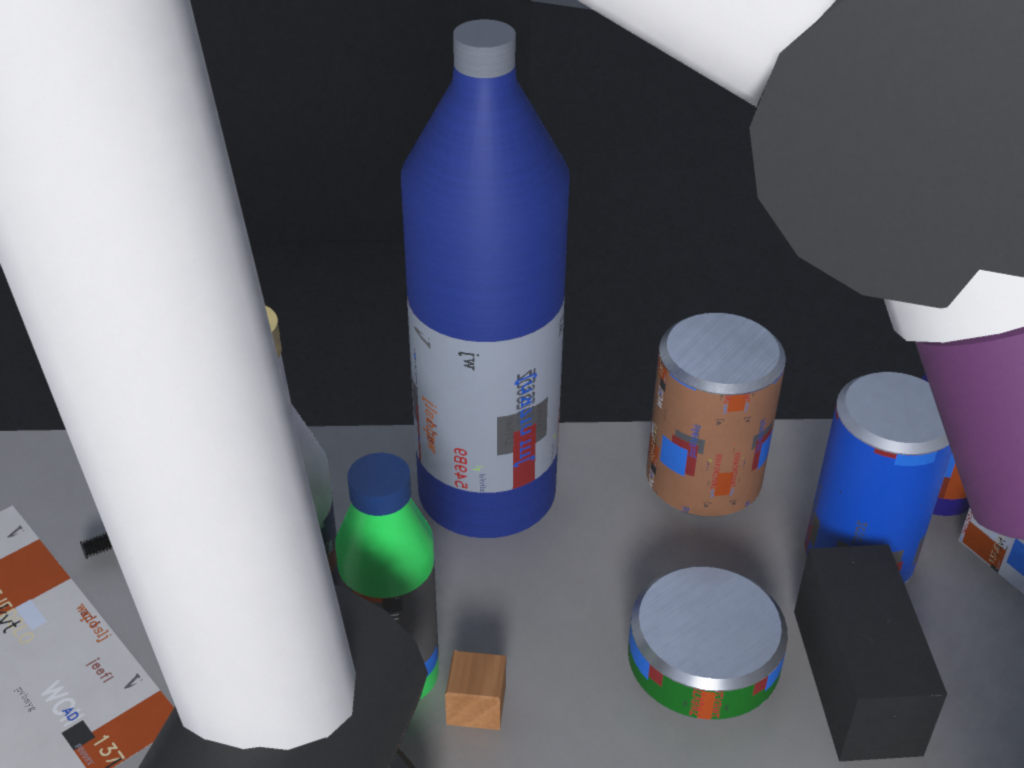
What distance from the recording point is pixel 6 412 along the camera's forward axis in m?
2.015

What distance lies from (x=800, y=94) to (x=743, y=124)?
8.021ft

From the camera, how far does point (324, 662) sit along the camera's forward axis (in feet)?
1.666

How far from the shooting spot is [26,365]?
2100mm

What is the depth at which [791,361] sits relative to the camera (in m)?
2.123

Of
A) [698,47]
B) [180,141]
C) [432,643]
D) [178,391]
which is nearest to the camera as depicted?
[698,47]

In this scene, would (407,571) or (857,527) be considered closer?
(407,571)

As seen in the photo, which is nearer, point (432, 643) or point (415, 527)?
point (415, 527)

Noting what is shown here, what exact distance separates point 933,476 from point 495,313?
253mm

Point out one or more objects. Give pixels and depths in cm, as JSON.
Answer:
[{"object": "can", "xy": [881, 468], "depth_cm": 69.9}]

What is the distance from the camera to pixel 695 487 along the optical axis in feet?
2.605

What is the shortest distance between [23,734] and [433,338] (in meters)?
0.302

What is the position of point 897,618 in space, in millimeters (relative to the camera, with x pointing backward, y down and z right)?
(-685, 123, 203)

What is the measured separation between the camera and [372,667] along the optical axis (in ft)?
1.826

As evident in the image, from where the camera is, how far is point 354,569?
25.15 inches

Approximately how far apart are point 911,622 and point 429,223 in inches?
12.83

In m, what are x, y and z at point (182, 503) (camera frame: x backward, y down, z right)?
(-0.426, 0.039, -0.108)

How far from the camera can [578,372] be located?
209.8 cm
